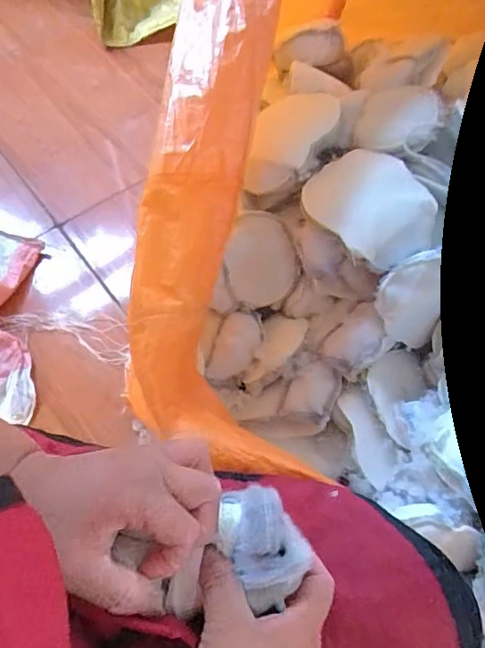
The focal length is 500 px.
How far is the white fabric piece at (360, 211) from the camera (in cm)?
68.5
